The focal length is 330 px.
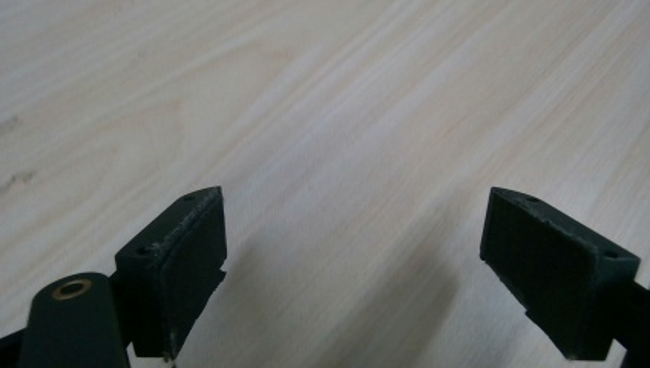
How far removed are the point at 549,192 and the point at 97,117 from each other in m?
0.181

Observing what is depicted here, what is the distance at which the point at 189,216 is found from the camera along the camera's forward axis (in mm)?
75

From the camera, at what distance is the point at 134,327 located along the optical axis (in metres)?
0.063

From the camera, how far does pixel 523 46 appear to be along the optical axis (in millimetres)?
158

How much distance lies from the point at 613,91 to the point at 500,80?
0.169ft

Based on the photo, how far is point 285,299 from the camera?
0.110m

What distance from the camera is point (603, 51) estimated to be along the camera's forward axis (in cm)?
15.8

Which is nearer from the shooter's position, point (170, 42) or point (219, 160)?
point (219, 160)

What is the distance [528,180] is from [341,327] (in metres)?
0.091

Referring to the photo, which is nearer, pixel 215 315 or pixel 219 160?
pixel 215 315

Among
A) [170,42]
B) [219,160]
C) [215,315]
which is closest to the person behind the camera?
[215,315]

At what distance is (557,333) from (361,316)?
2.16 inches

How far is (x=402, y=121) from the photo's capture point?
0.452 feet

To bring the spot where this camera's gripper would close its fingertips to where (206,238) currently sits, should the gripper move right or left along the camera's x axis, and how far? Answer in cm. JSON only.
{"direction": "left", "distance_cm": 3.8}

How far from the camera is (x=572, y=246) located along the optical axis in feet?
0.218

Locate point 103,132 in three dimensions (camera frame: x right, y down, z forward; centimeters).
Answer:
(-8.8, -2.0, 13.1)

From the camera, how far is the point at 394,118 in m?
0.138

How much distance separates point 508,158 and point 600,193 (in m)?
0.036

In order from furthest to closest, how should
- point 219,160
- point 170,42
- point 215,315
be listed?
point 170,42, point 219,160, point 215,315

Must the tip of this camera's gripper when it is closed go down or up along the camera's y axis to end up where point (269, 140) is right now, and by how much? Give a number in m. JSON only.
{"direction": "up", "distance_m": 0.025}

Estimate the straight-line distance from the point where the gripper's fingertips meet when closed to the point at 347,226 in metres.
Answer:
0.010

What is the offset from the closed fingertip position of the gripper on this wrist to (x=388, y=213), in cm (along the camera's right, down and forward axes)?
(1.4, 0.3, 0.9)

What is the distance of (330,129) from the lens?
135 millimetres

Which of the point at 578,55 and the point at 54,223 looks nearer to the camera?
the point at 54,223

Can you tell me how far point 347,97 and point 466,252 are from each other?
0.077 m

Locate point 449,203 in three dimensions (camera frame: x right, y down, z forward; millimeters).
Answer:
(47, 7, 125)

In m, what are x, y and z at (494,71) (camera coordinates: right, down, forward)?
(0.077, -0.051, 0.151)
